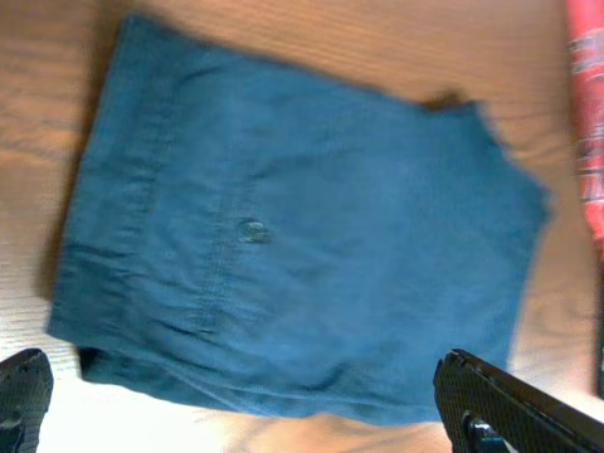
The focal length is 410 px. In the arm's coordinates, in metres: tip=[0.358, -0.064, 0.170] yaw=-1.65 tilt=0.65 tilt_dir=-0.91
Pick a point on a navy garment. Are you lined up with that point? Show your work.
Navy garment: at (306, 220)
Going straight down, the gripper lands at: (105, 276)
Offset right in the picture ≈ 0.147 m
Offset up in the picture ≈ 0.032 m
Picture right, in the arm's axes = (cos(yaw), sin(yaw)) = (cos(-1.65), sin(-1.65)) = (-0.079, -0.997)
Picture up, in the arm's axes = (-sin(yaw), cos(yaw)) = (0.997, -0.079)
Move = offset right × picture right + offset up × picture up = 0.147 × (-0.079, -0.997) + 0.032 × (0.997, -0.079) = (0.020, -0.149) m
Goal = tip + move = (0.358, -0.064) + (0.020, -0.149) = (0.378, -0.213) m
Distance to move = √(0.020² + (-0.149)²) = 0.150 m
Lined up (within 0.02 m)? 0.150 ≥ 0.02, so no
